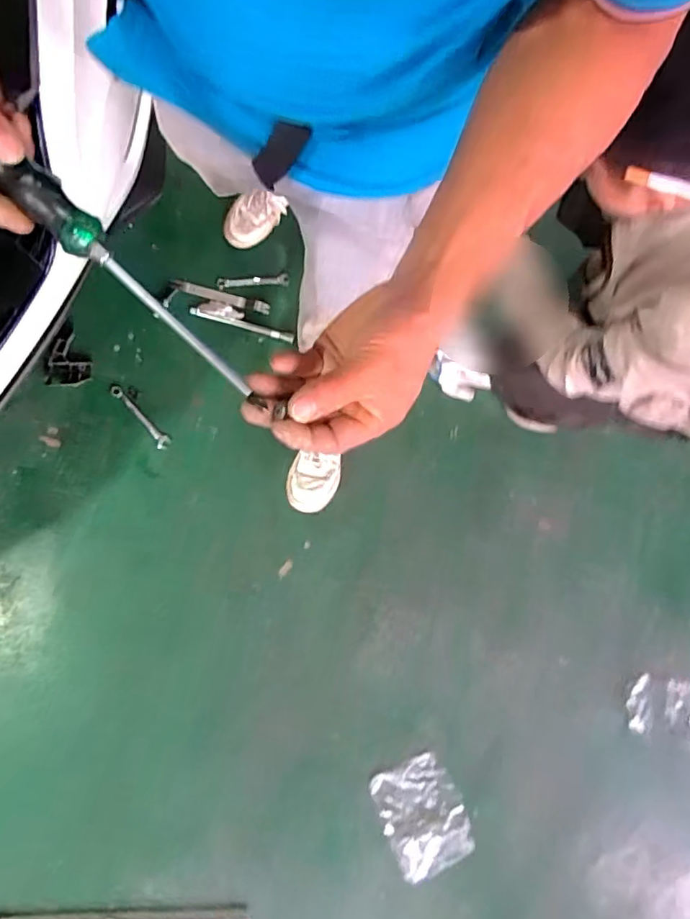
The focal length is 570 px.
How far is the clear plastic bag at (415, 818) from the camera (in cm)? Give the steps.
Endpoints: (398, 764), (447, 869)
Physical size ~ 24.2 cm
Size in the image = sqrt((447 - 398)**2 + (869 - 764)**2) = 116 px
Distance = focal length * physical size / size in the image = 570 * 24.2 / 116 = 118.9 cm
